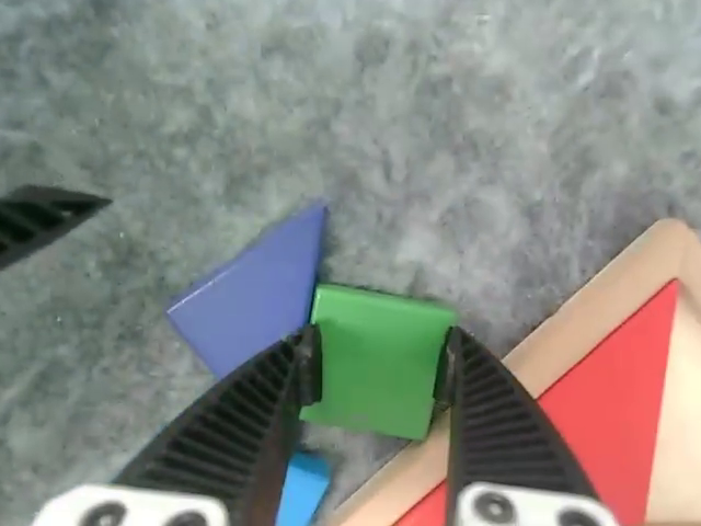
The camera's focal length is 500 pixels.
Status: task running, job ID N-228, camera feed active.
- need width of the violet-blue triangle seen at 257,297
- Roughly 2.3 cm.
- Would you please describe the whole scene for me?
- A gripper with two black fingers is positioned around a green square block above a mottled grey surface. A dark blue triangular piece lies beside the block, and part of a lighter blue piece shows below. At the lower right, a wooden tray holds a red piece.
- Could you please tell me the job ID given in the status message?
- N-228
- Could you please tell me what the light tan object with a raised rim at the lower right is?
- It looks like a wooden tray or frame.
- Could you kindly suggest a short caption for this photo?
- Gripper handling colourful shape blocks
